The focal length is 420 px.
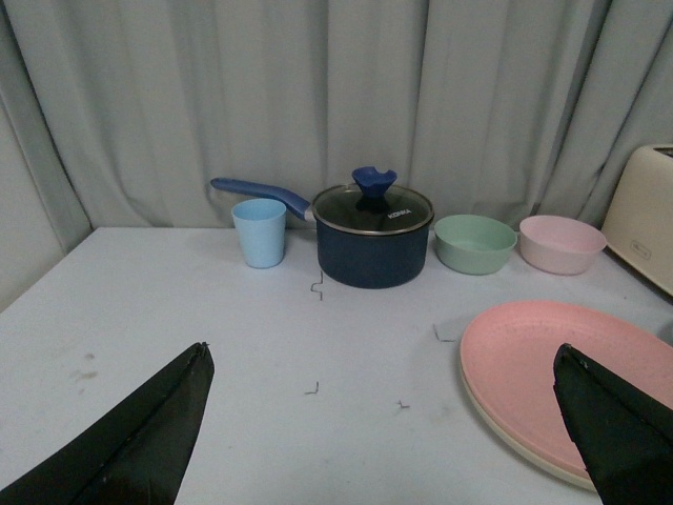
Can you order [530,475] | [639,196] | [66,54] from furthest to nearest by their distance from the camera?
[639,196] > [66,54] > [530,475]

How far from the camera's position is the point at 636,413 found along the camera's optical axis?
76mm

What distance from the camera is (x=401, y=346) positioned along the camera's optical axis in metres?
0.476

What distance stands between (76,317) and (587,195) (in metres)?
0.760

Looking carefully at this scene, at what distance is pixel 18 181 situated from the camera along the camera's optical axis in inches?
22.10

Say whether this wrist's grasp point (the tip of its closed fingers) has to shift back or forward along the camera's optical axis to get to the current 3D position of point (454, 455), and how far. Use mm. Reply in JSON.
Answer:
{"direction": "forward", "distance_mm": 258}

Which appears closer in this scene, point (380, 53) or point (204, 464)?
point (204, 464)

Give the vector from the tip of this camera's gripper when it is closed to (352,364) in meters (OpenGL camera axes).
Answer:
(0.009, -0.092, -0.350)

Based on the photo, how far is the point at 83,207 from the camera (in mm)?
693

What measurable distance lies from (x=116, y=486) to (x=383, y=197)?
0.553 meters

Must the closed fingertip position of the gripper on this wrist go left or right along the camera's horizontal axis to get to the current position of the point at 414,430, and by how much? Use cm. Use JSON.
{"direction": "right", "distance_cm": 6.3}

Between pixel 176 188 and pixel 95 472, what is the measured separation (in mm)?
656

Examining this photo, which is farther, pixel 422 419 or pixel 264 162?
pixel 264 162

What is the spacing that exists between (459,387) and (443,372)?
0.023 meters

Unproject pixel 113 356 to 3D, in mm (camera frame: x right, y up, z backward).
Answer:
(-250, -109, -467)

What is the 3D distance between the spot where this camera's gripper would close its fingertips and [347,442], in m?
0.305

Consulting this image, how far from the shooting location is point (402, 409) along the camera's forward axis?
0.401 meters

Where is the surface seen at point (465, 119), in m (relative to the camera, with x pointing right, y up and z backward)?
(0.183, 0.197, -0.592)

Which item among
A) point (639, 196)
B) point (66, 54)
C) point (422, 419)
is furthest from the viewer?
point (639, 196)

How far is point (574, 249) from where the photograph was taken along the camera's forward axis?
0.646 m

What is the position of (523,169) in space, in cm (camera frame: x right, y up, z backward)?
(29.0, 13.8, -64.7)

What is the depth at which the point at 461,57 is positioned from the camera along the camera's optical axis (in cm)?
54.5

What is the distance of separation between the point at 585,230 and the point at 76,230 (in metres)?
0.808

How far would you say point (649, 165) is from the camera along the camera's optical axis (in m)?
0.571

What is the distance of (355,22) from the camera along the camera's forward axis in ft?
1.723

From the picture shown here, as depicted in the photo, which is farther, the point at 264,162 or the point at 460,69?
the point at 264,162

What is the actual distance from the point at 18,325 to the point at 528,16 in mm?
746
